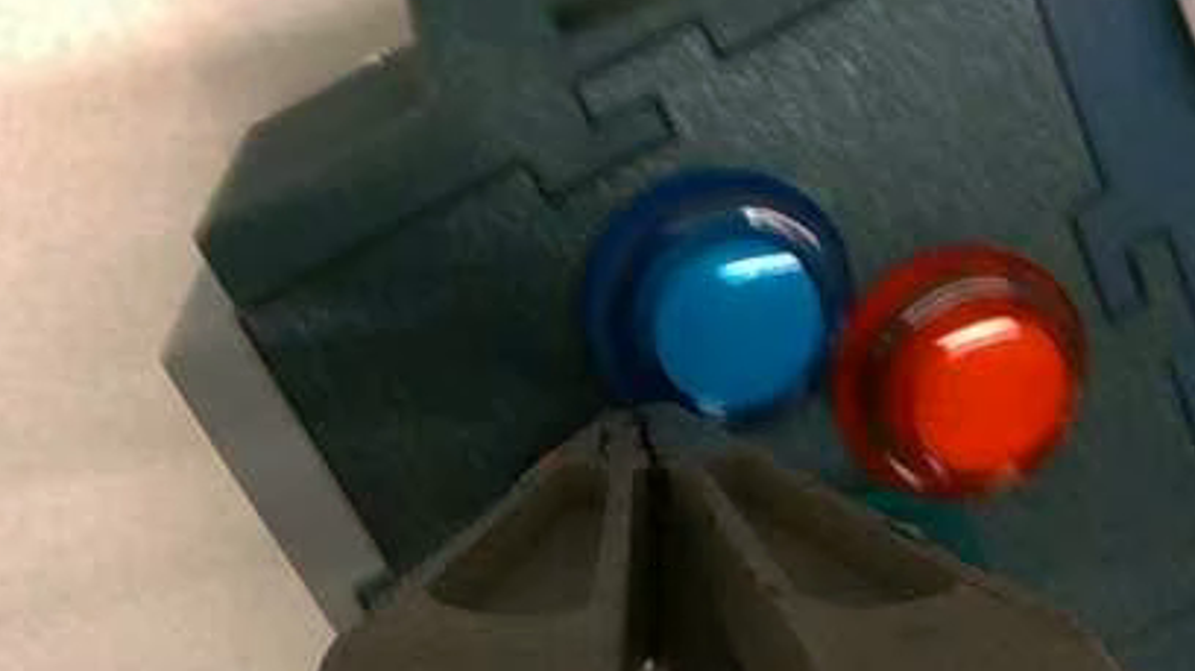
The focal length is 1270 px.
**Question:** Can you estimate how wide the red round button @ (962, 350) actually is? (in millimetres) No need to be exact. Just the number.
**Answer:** 29

